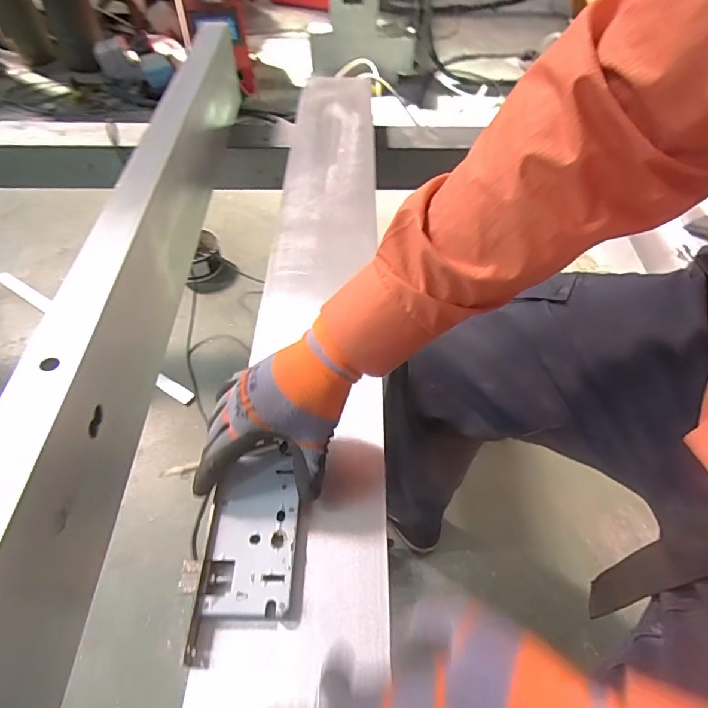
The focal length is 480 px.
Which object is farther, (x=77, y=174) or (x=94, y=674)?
(x=77, y=174)

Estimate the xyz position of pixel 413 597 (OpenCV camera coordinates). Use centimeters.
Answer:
(11.2, 45.9, 89.7)

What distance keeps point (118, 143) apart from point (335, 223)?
0.605m

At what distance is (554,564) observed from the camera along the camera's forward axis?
94.0cm

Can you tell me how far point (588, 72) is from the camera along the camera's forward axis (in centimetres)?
25.2

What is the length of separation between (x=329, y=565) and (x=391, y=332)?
0.205 metres

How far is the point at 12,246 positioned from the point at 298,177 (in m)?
1.378

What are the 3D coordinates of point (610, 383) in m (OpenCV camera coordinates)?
(0.227, 0.026, 0.419)

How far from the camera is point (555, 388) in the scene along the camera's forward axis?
470 millimetres

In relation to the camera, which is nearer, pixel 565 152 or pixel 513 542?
pixel 565 152

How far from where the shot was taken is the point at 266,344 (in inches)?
23.61

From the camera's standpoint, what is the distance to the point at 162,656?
2.858ft

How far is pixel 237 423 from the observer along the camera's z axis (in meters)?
0.383

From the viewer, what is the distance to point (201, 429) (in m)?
1.209

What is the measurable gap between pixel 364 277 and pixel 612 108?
0.185m

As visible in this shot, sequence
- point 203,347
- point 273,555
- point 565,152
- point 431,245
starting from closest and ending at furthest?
point 565,152, point 431,245, point 273,555, point 203,347

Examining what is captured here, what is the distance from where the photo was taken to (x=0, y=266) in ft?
5.229

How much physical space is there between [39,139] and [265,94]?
1.723 metres

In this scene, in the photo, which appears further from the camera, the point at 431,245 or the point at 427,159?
the point at 427,159

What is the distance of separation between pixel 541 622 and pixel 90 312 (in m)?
0.910

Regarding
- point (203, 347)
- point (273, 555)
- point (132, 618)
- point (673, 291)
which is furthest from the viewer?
point (203, 347)

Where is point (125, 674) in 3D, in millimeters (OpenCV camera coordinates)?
(-397, 559, 828)

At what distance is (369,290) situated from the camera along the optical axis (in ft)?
1.160
